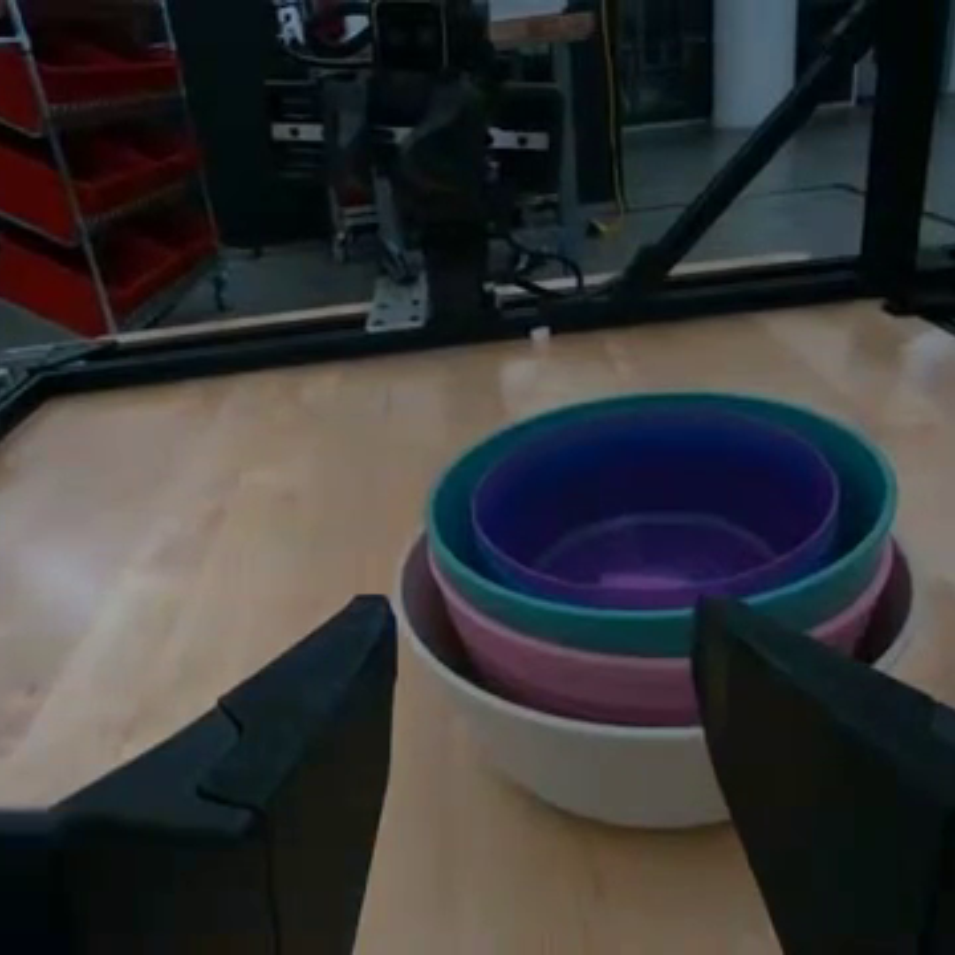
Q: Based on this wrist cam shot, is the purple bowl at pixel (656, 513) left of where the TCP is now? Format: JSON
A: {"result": false}
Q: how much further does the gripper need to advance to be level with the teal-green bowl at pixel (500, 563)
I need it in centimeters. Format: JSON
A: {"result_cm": 14.7}
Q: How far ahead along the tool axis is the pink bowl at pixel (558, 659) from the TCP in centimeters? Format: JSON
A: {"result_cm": 10.7}
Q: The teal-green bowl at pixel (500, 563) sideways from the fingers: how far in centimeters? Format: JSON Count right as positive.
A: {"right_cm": -0.4}
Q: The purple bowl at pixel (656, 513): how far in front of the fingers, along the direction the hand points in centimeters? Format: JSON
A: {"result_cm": 22.4}
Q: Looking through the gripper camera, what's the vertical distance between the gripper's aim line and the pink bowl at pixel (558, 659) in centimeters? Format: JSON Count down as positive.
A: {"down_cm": 6.9}
